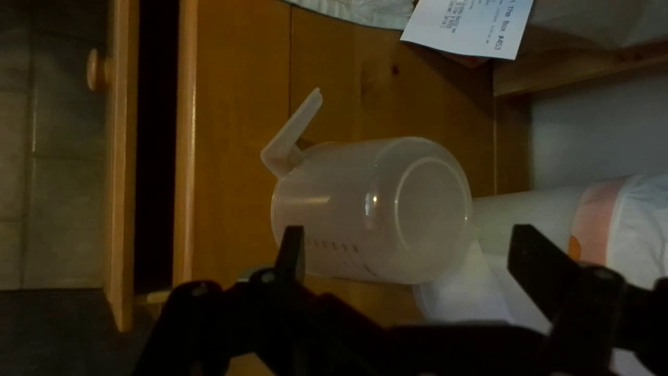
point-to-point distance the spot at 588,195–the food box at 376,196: Food box not found.
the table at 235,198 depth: 12 in.
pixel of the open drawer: 121,172
